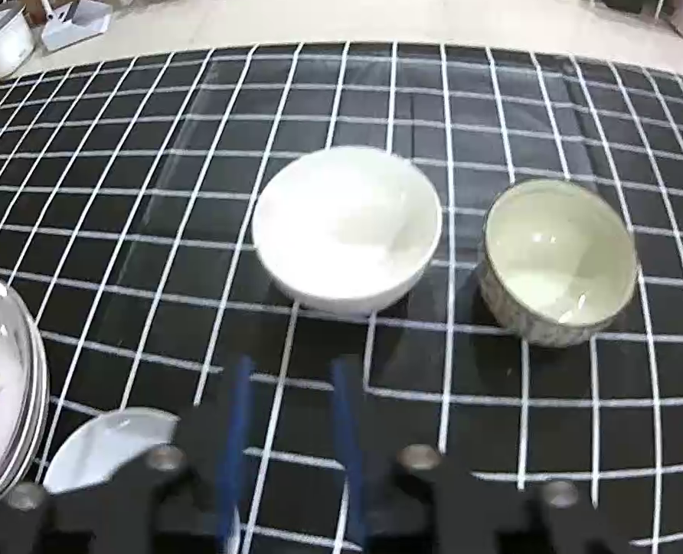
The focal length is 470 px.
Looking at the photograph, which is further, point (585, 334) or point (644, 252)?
point (644, 252)

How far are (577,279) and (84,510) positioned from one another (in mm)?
312

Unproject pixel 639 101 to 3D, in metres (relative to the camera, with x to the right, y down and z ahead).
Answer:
(0.320, -0.176, 0.396)

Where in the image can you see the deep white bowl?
(347, 229)

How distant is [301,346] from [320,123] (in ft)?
0.67

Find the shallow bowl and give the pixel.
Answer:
(113, 443)

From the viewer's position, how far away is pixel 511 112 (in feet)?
1.28

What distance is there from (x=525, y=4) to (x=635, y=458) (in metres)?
1.47

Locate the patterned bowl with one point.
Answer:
(559, 259)

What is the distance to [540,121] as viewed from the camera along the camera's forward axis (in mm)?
383

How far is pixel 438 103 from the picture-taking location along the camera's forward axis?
399 mm

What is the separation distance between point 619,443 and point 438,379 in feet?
0.43

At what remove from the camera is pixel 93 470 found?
222 mm

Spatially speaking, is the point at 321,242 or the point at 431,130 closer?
the point at 321,242

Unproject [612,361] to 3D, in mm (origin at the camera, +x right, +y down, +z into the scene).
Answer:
(182, 58, 274)

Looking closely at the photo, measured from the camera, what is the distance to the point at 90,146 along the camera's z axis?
0.40m

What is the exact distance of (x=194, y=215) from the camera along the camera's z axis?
350 mm

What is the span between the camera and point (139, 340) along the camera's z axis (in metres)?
0.30

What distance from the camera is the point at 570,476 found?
241mm

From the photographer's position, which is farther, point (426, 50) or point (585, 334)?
point (426, 50)
